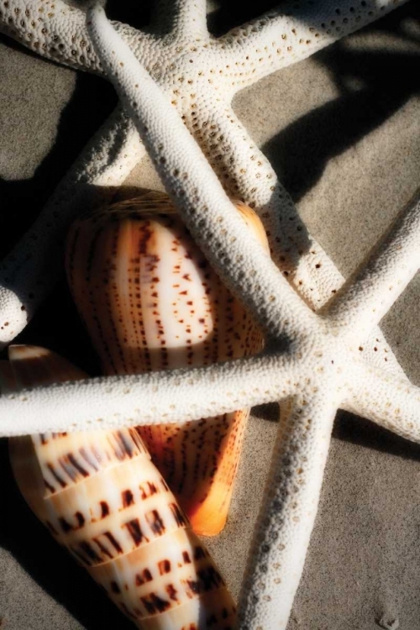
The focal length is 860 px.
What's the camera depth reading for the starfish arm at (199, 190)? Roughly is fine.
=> 14 centimeters
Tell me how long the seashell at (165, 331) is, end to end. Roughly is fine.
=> 6 centimeters
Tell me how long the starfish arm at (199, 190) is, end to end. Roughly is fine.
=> 6 centimeters
